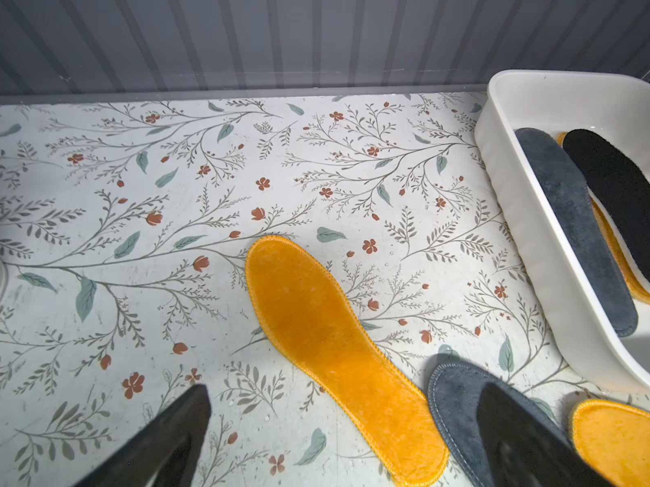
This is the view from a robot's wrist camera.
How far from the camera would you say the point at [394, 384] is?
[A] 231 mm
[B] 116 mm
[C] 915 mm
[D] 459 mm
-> A
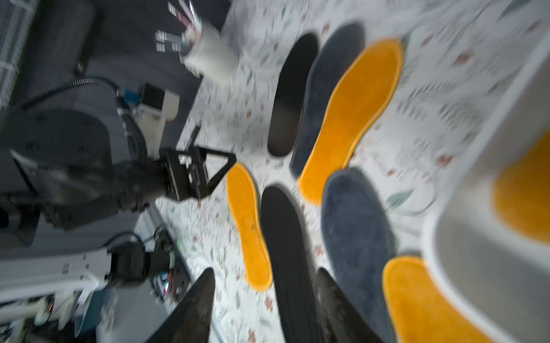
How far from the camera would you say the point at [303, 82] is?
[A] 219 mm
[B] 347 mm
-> B
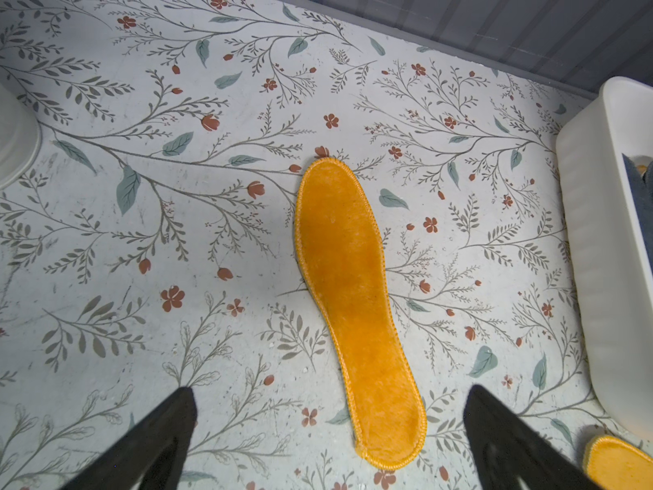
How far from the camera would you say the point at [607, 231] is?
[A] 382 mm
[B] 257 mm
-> B
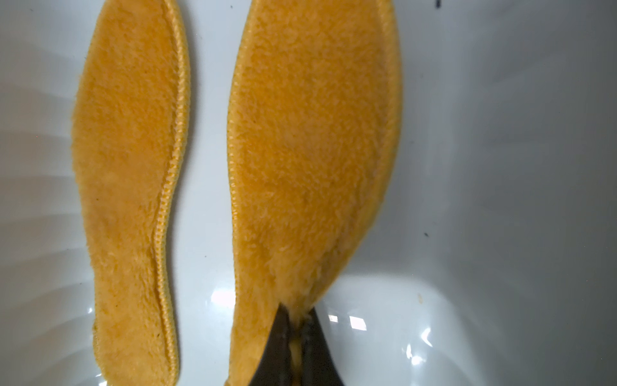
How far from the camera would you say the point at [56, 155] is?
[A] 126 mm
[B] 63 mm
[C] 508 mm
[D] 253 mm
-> A
